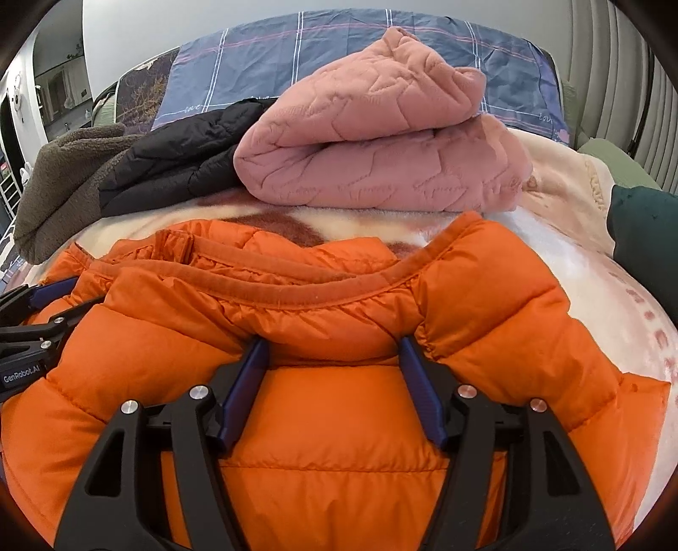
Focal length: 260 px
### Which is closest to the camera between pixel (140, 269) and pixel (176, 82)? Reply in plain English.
That's pixel (140, 269).

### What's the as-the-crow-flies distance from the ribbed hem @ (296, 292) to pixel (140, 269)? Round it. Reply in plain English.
Roughly 8 cm.

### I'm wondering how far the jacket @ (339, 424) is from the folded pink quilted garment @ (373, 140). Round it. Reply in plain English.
Roughly 18 cm in a straight line.

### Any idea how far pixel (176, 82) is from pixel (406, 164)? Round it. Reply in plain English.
Roughly 107 cm in a straight line.

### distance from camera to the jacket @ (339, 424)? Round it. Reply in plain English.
Approximately 7 cm.

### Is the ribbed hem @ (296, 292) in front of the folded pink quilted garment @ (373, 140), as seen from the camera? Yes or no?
yes

